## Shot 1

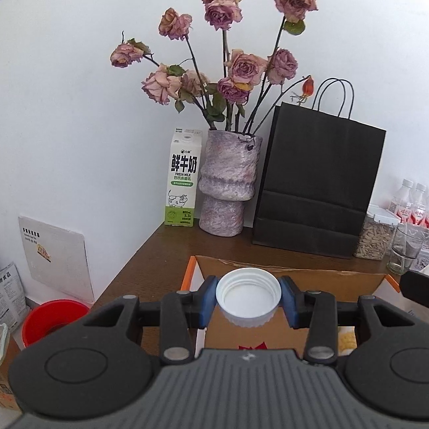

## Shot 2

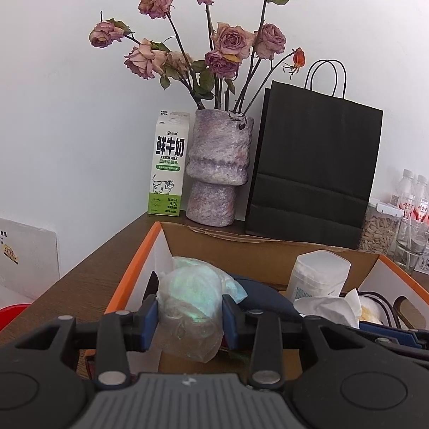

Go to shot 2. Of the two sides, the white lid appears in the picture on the right.
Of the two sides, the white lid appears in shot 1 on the right.
